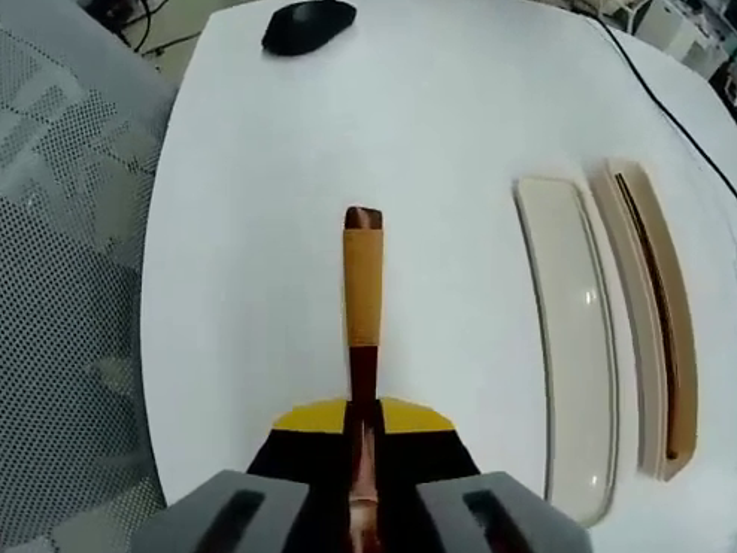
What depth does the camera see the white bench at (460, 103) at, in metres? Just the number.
0.21
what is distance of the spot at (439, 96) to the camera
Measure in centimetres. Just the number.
21
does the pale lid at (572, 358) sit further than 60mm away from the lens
yes
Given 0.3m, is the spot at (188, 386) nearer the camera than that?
yes
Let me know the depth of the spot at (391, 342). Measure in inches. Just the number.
6
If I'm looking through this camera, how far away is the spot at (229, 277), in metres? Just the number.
0.17
